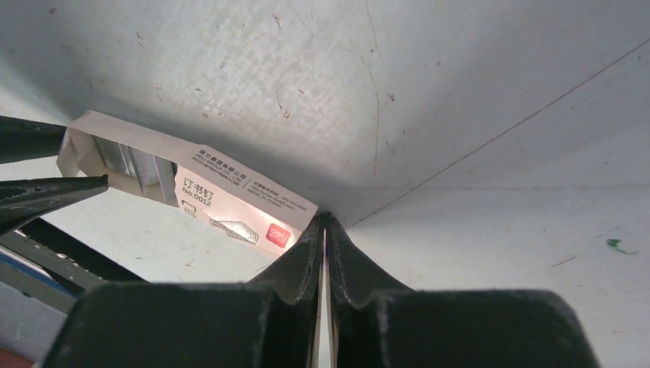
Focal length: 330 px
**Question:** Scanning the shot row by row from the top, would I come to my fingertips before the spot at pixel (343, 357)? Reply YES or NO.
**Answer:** YES

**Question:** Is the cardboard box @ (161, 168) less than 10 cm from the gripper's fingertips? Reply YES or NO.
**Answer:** YES

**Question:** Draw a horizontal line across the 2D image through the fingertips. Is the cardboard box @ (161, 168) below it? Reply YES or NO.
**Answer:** NO

